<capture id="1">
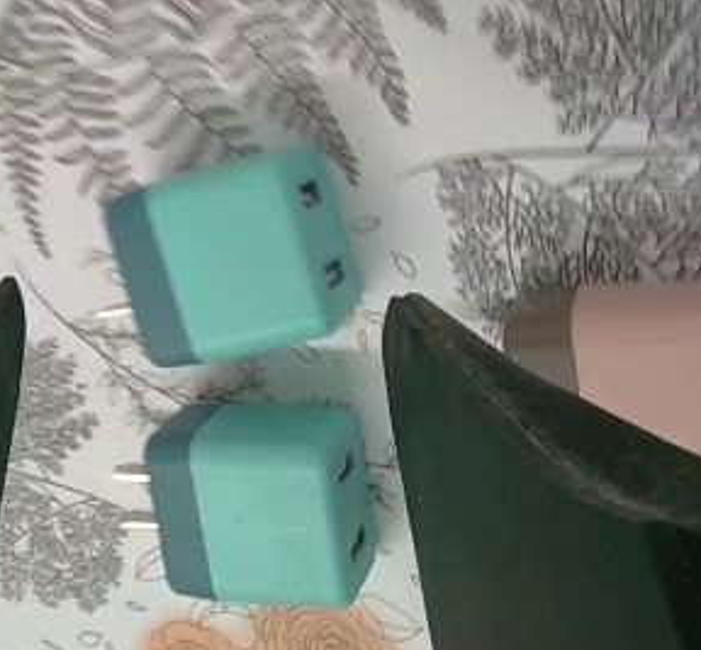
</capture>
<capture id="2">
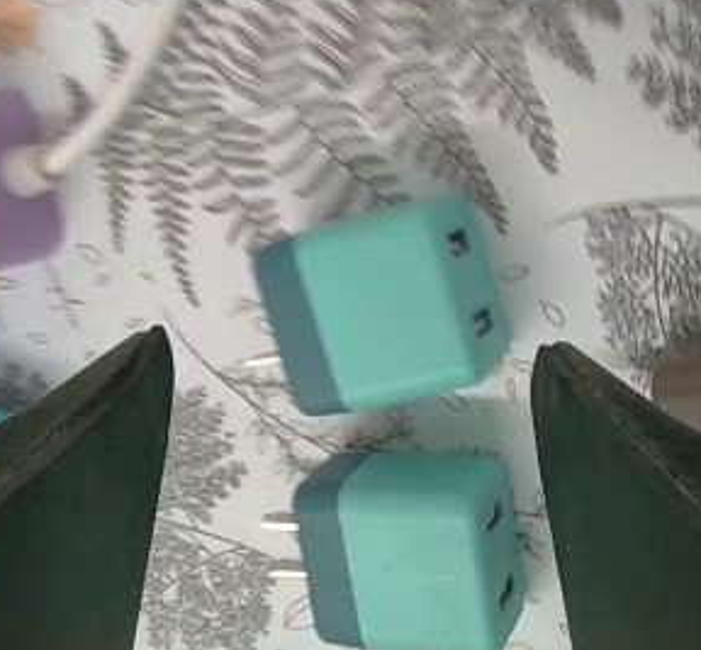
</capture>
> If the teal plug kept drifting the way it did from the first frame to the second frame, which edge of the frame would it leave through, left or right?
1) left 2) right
2
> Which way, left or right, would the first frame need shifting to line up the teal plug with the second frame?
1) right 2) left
1
